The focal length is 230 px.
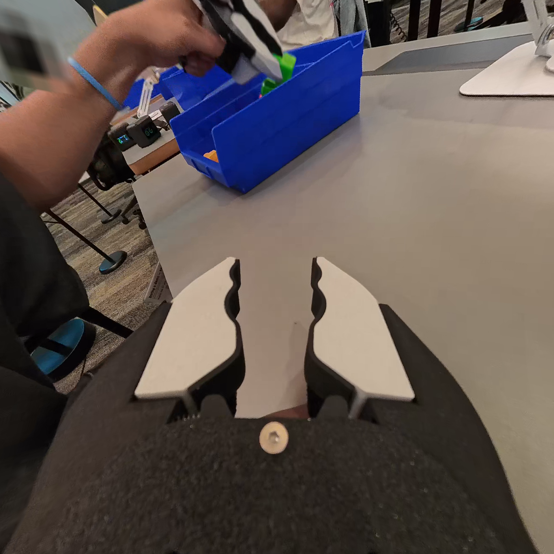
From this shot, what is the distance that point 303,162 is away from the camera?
1.230 ft

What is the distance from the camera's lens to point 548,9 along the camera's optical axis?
1693 mm

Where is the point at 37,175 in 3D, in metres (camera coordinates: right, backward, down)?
(-0.315, -0.306, -0.134)

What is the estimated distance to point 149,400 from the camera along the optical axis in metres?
0.06

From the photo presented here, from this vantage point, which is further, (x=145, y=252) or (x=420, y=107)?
(x=145, y=252)

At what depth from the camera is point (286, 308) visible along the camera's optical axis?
21.3cm

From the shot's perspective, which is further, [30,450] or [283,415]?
[30,450]

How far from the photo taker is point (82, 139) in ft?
1.05

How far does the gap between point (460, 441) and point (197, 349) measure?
7.1 cm

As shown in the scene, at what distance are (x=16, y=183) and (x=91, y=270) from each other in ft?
6.99

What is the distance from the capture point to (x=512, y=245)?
17.8cm

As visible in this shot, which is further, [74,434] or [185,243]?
[185,243]

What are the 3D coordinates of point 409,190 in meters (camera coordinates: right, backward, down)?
(0.144, -0.253, -0.095)

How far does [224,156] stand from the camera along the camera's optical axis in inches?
12.56

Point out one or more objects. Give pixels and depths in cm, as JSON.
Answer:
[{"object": "grey bench", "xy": [419, 209], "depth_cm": 23.1}]

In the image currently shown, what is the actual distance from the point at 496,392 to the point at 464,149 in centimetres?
26.4

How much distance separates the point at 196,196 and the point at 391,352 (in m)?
0.44

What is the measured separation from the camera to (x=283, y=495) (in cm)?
4.2
